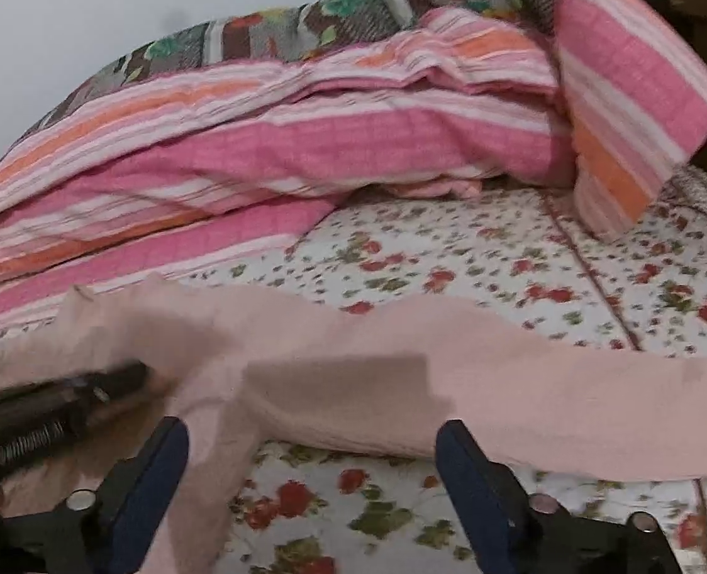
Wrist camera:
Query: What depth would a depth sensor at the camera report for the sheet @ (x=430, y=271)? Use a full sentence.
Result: The z-distance from the camera to the sheet @ (x=430, y=271) is 32.0 cm.
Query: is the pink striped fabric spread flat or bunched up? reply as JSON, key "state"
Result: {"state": "bunched up"}
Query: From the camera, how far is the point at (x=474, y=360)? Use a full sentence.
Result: The distance between the lens and the point at (x=474, y=360) is 20.3 cm.
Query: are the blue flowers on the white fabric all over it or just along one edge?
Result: The flowers are red, not blue, and they're all over it.
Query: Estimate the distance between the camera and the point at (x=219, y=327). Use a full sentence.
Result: The point at (x=219, y=327) lies at roughly 29.4 cm from the camera.
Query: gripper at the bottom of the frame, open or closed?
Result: Open
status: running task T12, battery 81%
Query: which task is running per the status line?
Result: T12
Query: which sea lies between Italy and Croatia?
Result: The Adriatic Sea lies between Italy and Croatia.
